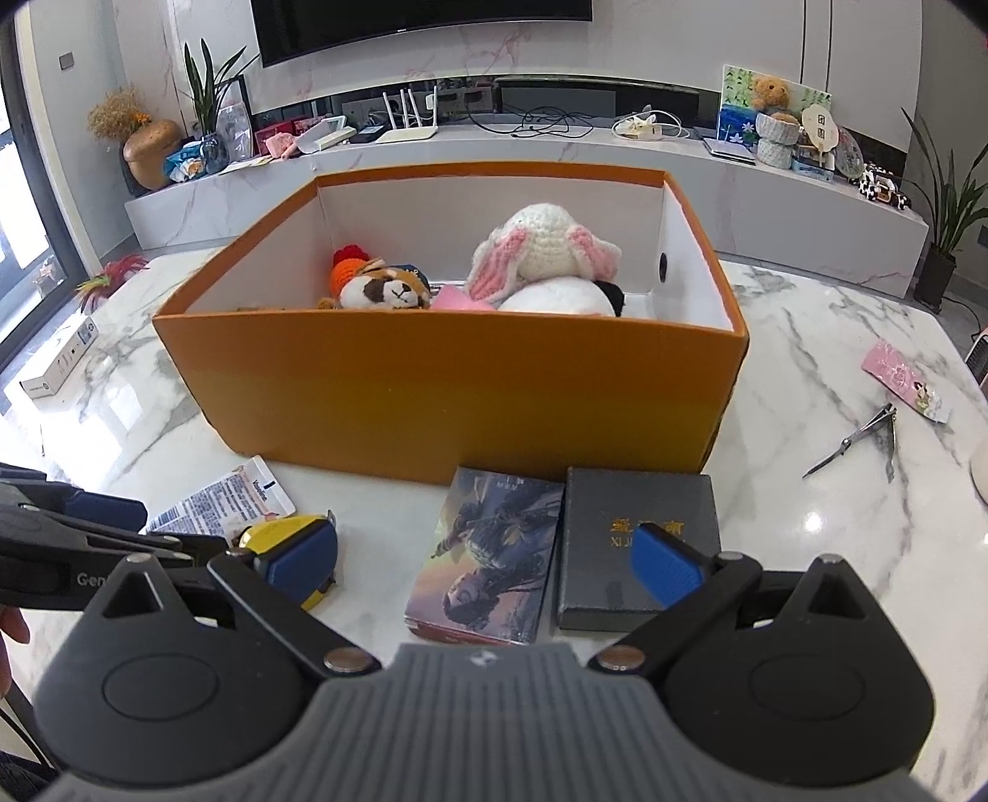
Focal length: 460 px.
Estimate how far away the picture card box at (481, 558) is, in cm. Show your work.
True size ≈ 5.3 cm
Edges: (434, 549), (547, 571)
Size in the image = √((547 − 434)² + (571 − 549)²) = 115 px
Distance from the camera = focal length × true size / size in the image = 460 × 5.3 / 115 = 21.2 cm
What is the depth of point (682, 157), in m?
1.091
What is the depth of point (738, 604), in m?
0.074
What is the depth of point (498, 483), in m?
0.229
